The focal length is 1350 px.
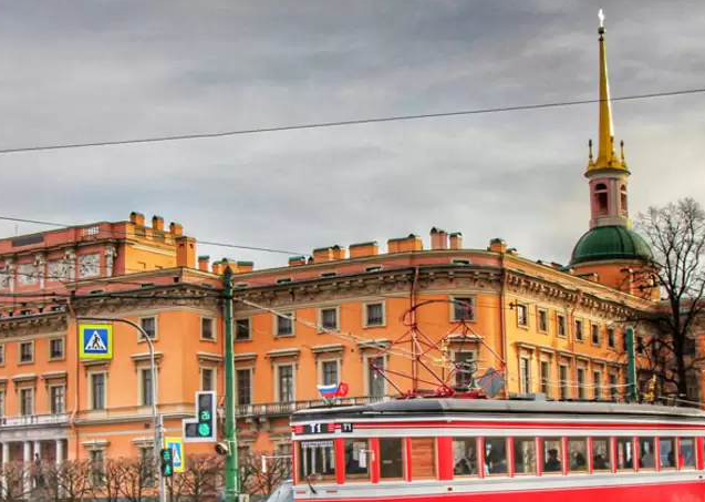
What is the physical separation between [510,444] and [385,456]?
3.31m

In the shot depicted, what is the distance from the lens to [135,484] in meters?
58.0

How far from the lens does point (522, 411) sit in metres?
26.4

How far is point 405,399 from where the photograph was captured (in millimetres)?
25190

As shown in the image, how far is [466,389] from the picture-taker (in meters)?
28.7

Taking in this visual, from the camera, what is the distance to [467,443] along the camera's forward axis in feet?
81.7

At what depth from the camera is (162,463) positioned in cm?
3397

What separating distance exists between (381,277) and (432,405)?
55082 millimetres

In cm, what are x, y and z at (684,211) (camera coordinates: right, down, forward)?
(1533, -182, 6272)

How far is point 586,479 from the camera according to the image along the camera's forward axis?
2785cm

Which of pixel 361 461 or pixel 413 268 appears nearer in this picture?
pixel 361 461

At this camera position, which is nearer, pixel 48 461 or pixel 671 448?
pixel 671 448

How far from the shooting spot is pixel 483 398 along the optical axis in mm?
26408

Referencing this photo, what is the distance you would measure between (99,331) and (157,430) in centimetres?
463

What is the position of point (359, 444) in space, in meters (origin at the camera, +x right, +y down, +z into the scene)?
(0.12, 3.42, 23.69)

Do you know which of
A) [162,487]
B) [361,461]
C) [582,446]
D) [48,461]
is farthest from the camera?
[48,461]

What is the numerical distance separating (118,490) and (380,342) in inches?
521

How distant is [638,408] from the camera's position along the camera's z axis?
30.3m

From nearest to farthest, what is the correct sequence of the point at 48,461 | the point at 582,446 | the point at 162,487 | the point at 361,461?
the point at 361,461, the point at 582,446, the point at 162,487, the point at 48,461

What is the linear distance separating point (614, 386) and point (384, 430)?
56.0 meters

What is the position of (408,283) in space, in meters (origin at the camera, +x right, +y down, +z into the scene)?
(3.29, 1.88, 78.86)

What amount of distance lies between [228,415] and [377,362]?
42663mm

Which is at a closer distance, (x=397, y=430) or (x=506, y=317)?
(x=397, y=430)
